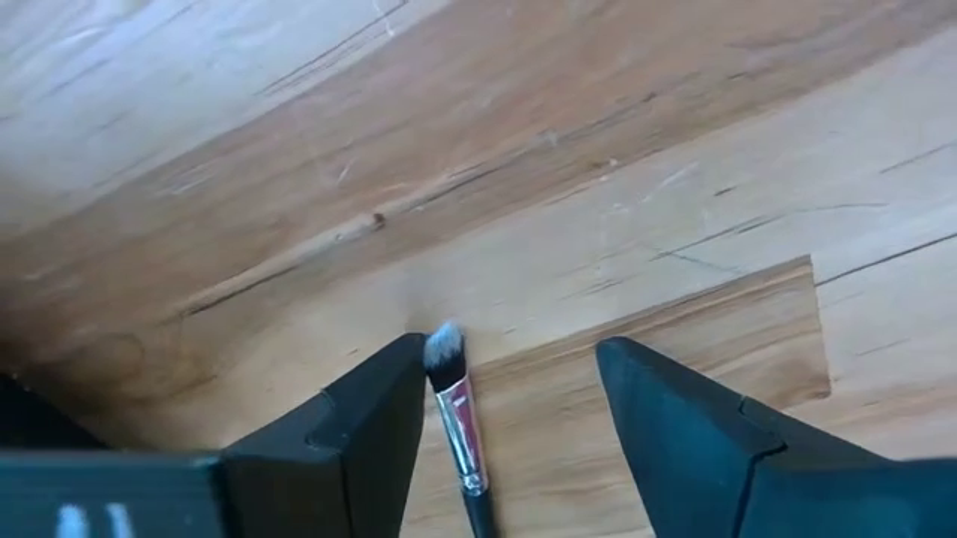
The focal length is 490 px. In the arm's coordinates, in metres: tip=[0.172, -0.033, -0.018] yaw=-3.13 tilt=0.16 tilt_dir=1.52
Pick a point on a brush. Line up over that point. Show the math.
Brush: at (443, 359)
Spot straight below the gripper: (527, 358)
Offset right in the picture ≈ -0.019 m
Offset up in the picture ≈ 0.004 m
Picture right, in the arm's axes = (cos(yaw), sin(yaw)) = (cos(-3.13), sin(-3.13)) = (-1.000, -0.012)
Picture up, in the arm's axes = (-sin(yaw), cos(yaw)) = (0.012, -1.000)
Move = offset right · picture right + offset up · picture up = -0.019 · (-1.000, -0.012) + 0.004 · (0.012, -1.000) = (0.019, -0.004) m
Target = tip + move = (0.172, -0.033) + (0.019, -0.004) = (0.191, -0.037) m
Distance to move = √(0.019² + (-0.004)²) = 0.019 m
Lined up to begin with (within 0.02 m)? 0.019 < 0.02, so yes
